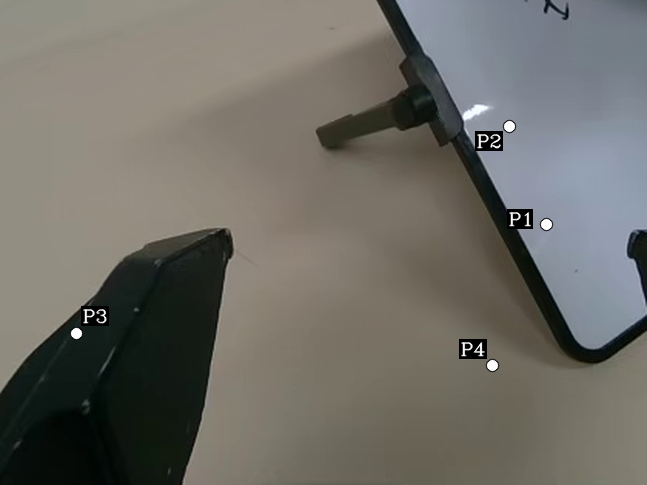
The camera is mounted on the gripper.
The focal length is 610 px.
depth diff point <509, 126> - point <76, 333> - 141 mm
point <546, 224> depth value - 208 mm
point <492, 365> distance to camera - 225 mm
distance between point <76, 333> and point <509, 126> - 177 mm
